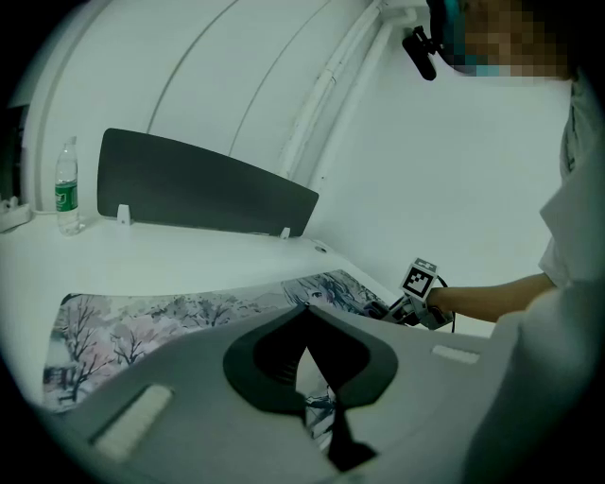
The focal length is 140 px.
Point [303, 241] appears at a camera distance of 0.753m.
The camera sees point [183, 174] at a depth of 0.307m.
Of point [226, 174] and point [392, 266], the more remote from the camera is point [392, 266].
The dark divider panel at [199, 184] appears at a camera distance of 0.351m.
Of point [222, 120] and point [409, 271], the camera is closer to point [409, 271].
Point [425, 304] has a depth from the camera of 0.229m.
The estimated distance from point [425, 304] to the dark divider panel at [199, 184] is 0.648m.
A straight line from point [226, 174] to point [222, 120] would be 0.228m long.
